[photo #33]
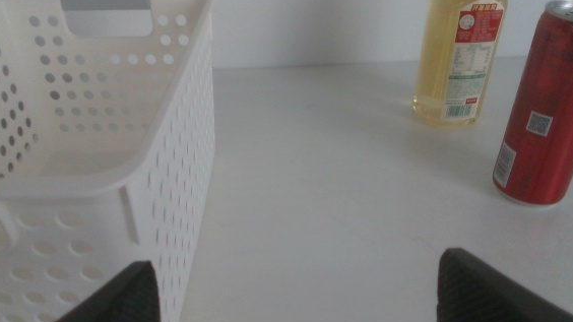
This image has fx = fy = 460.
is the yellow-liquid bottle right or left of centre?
Right

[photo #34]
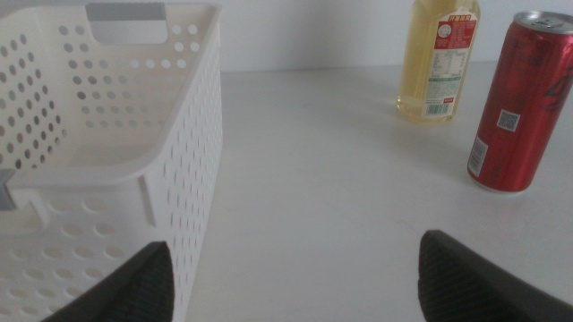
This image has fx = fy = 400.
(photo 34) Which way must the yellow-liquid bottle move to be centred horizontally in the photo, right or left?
Left

